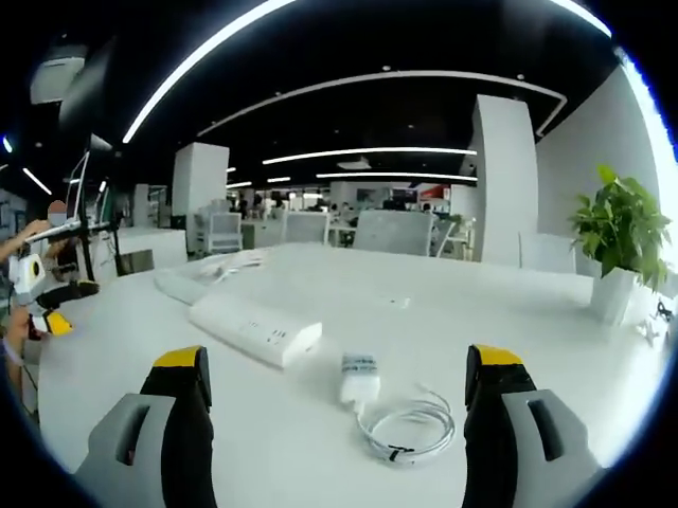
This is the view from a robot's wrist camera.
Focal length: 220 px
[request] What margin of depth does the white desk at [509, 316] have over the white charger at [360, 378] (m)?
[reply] That's about 0.16 meters.
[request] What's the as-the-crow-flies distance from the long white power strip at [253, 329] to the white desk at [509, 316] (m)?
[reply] They're about 0.45 meters apart.
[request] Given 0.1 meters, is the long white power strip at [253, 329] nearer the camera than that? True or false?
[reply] false
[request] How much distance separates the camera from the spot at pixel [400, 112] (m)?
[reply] Looks like 3.13 meters.
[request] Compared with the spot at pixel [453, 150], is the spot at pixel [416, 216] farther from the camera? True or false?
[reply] false
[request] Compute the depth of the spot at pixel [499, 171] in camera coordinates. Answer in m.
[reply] 2.12 meters.
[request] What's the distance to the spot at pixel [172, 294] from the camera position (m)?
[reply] Around 0.40 meters.
